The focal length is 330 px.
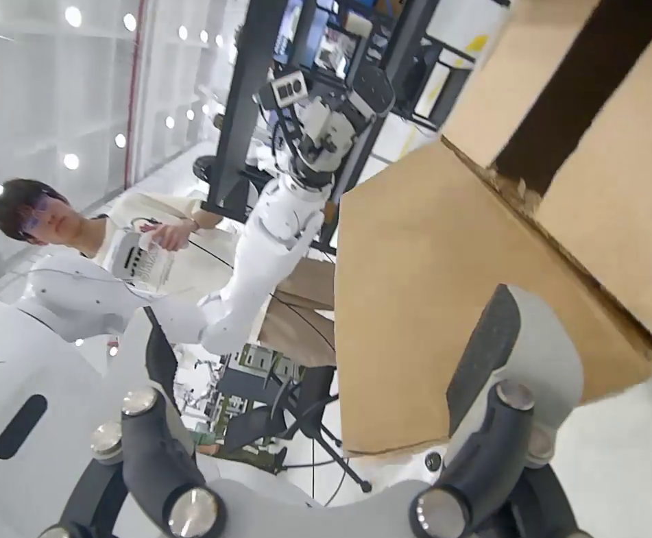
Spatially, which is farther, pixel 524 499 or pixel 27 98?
pixel 27 98

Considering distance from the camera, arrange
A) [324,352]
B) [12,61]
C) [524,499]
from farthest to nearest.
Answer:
[12,61] > [324,352] > [524,499]

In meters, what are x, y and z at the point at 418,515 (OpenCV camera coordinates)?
(0.015, 0.041, 0.053)

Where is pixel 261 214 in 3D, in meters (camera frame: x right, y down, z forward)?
(-0.107, -0.082, 0.565)

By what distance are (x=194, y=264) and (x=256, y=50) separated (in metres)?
0.64

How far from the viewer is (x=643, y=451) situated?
0.21 meters

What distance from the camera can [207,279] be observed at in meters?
1.08

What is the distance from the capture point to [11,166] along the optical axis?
12.271ft

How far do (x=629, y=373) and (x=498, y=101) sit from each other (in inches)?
9.02

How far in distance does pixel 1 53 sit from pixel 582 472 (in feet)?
16.40

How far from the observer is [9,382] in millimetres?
335

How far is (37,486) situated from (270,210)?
0.43 metres

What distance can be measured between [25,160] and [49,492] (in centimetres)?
503.2

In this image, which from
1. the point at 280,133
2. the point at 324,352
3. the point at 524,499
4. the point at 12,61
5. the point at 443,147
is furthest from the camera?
the point at 12,61

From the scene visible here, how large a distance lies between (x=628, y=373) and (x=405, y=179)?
8.94 inches

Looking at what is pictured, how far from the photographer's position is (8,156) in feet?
12.07

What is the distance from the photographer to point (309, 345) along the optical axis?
3.383ft

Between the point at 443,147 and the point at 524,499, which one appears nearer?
the point at 524,499

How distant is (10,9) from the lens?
9.989ft

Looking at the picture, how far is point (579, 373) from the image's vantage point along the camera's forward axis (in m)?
0.07

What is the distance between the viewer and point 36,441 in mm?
335

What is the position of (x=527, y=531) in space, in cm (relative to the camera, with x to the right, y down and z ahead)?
(4.4, 5.8, 6.8)
